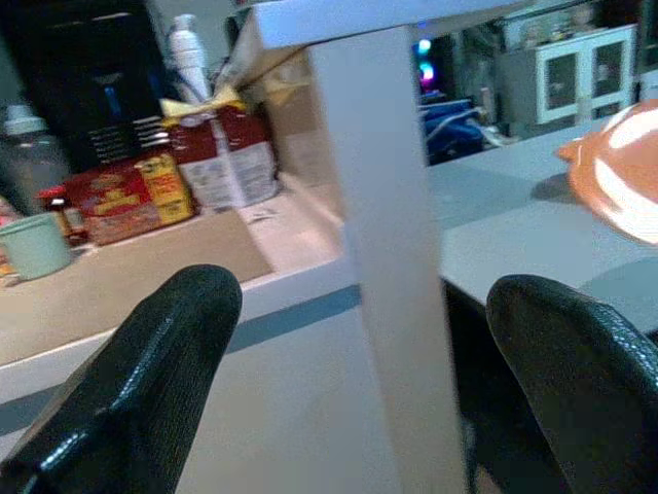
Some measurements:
| closest between the point at (336, 30) and the point at (413, 346) | The point at (336, 30). |
| farthest of the point at (361, 96) and the point at (437, 278) | The point at (437, 278). |
| line length the point at (385, 206) to the point at (437, 278) | 9.5 centimetres. |
| the point at (460, 104) distance from lens | 107.6 centimetres. |
| the point at (348, 448) observed depth | 47.4 centimetres. |
